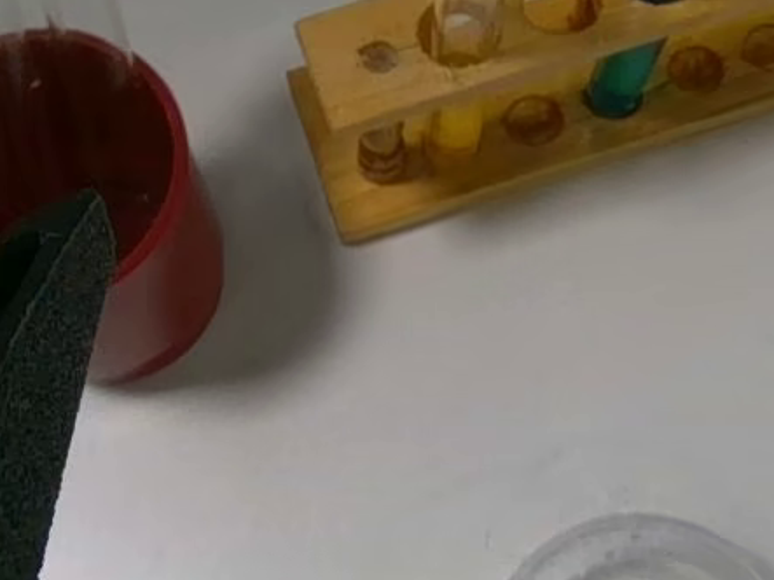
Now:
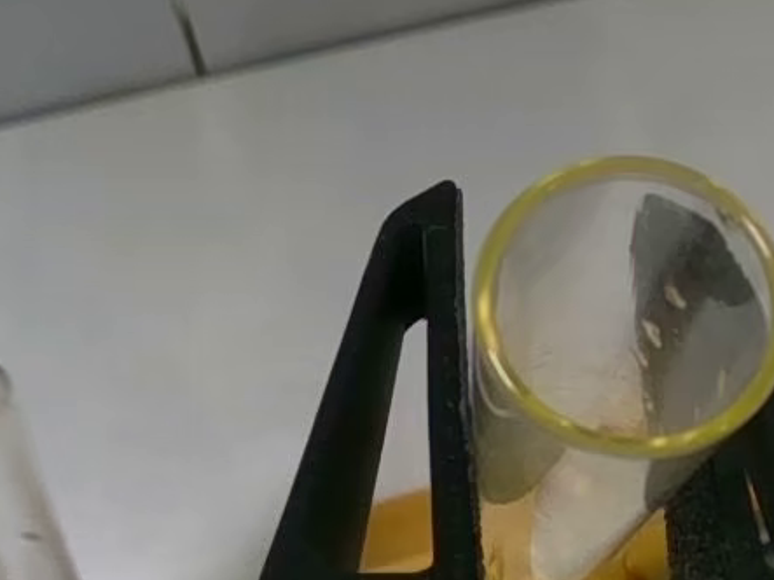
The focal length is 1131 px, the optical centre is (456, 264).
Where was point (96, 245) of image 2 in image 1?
out of view
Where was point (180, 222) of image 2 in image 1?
out of view
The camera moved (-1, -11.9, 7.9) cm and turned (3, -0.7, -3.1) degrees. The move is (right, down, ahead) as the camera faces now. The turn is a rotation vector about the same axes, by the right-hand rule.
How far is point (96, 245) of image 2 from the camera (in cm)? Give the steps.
Match in image 1: out of view, so can't triangulate
Depth by eye ≈ 35.7 cm
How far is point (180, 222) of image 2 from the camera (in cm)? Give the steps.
Match in image 1: out of view, so can't triangulate
Depth by eye ≈ 36.1 cm
